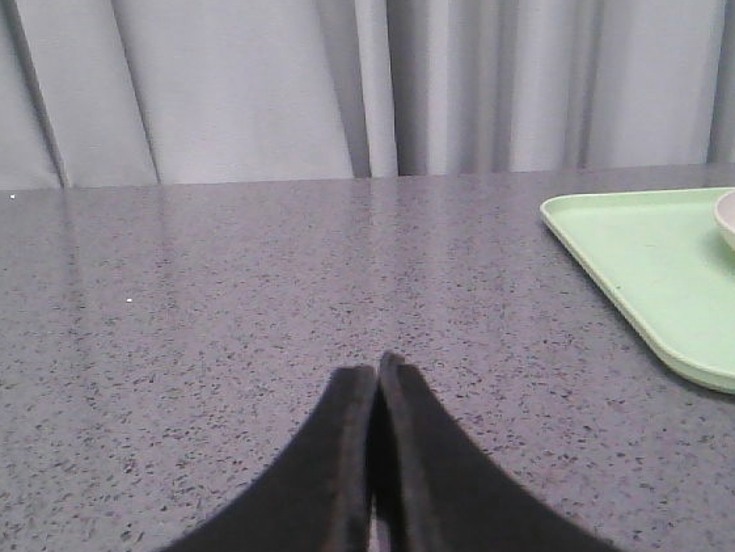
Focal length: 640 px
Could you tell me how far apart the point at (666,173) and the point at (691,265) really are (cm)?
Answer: Between the point at (666,173) and the point at (691,265), the distance is 24.9 cm.
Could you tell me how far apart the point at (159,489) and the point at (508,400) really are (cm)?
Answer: Between the point at (159,489) and the point at (508,400), the distance is 14.3 cm.
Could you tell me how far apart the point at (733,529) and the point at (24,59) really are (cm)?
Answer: Between the point at (733,529) and the point at (24,59), the distance is 64.6 cm.
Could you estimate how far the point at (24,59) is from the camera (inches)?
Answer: The point at (24,59) is at a depth of 23.5 in.
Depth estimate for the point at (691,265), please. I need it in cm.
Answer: The distance between the lens and the point at (691,265) is 39.3 cm.
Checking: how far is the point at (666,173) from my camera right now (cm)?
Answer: The point at (666,173) appears at a camera distance of 60.9 cm.
